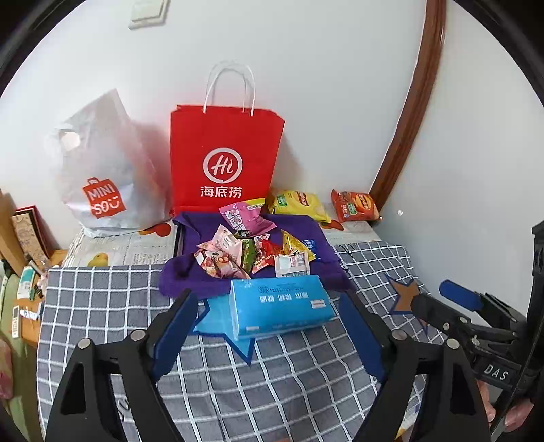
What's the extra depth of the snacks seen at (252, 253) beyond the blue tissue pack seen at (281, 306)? Approximately 98 mm
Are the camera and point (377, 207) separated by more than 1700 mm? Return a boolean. False
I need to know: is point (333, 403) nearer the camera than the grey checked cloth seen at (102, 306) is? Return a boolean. True
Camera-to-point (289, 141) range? Approximately 528 mm
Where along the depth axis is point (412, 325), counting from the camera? Approximately 353 mm
